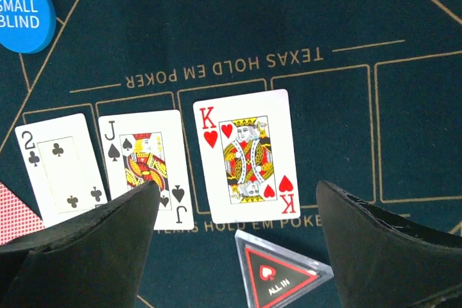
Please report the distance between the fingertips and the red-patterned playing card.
Distance is 8.6 in.
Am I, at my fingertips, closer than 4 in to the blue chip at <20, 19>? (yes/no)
No
